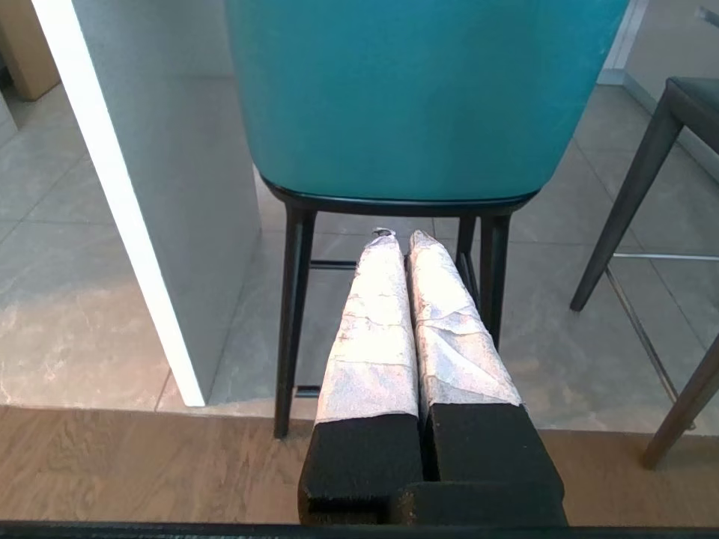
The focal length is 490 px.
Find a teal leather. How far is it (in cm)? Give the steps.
Pixel: (413, 98)
Edges: (241, 100), (586, 100)
Size in the image = 586 − 241 = 345 px
Real size ≈ 36.5 cm
Depth = focal length × real size ÷ size in the image = 490 × 36.5 ÷ 345 = 51.8 cm
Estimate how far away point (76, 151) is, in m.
1.761
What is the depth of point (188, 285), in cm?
87.1
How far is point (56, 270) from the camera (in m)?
1.288
